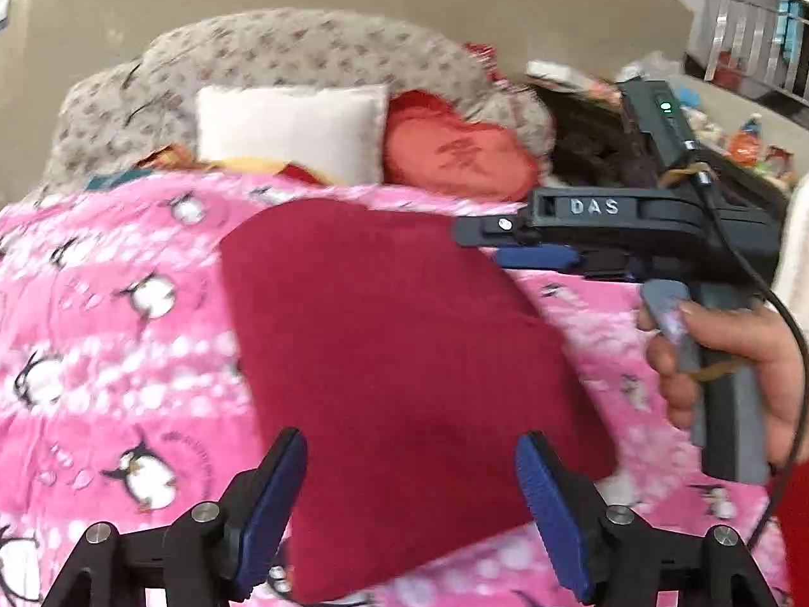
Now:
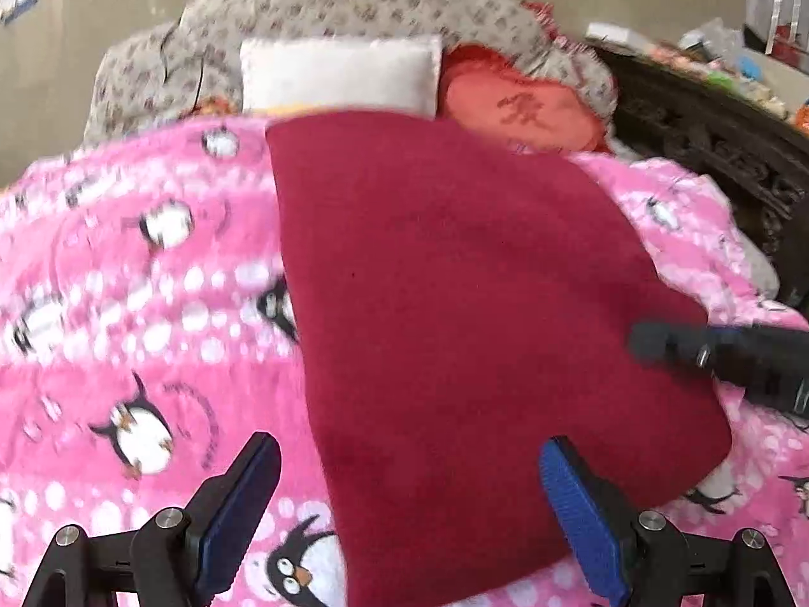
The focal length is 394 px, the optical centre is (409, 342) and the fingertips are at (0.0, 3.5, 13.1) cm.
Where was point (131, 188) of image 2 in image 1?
[113, 255]
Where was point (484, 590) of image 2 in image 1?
[427, 581]
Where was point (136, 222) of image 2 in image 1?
[123, 292]
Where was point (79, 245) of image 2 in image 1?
[73, 310]
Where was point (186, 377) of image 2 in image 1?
[181, 428]
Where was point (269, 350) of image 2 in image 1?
[248, 405]
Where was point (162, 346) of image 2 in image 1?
[158, 403]
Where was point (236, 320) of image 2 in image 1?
[219, 381]
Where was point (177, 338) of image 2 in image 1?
[170, 396]
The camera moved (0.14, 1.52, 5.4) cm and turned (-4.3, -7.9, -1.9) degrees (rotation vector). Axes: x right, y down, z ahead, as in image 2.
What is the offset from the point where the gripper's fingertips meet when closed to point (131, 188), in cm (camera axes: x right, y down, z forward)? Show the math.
Same point in image 1: (113, 255)
Lens distortion: large, but it mostly cancels out here
Without the rotation = (113, 255) rotated by (4.3, 7.9, 1.9) degrees = (189, 224)
Shift in x = 189 - 131 = 58 px
Pixels from centre = 189 - 409 = -220 px
Depth = (focal length * move right - pixels from centre * move ahead) / shift = (394 * 0.14 - (-220) * 5.4) / 58 = (55.16 - (-1188)) / 58 = 1243.16 / 58 = 21.4 cm
Right of the camera: about -19.9 cm
Down from the camera: about -11.1 cm
From the fingertips = (right, down, depth) - fingertips = (-19.9, -11.1, 21.4) - (0.0, 3.5, 13.1) = (-19.9, -14.6, 8.3) cm
Between the fingers? no
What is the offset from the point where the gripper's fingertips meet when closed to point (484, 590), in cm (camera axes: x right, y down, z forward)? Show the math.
Same point in image 1: (427, 581)
Lens distortion: large, but it mostly cancels out here
Without the rotation = (427, 581) rotated by (4.3, 7.9, 1.9) degrees = (473, 547)
Shift in y = 547 - 590 = -43 px
Pixels from centre = 547 - 342 = 205 px
Depth = (focal length * move down - pixels from centre * move ahead) / shift = (394 * 1.52 - 205 * 5.4) / (-43) = (598.88 - 1107) / (-43) = -508.12 / (-43) = 11.8 cm
Right of the camera: about 2.7 cm
Down from the camera: about 8.7 cm
From the fingertips = (right, down, depth) - fingertips = (2.7, 8.7, 11.8) - (0.0, 3.5, 13.1) = (2.7, 5.2, -1.3) cm
Between the fingers? no
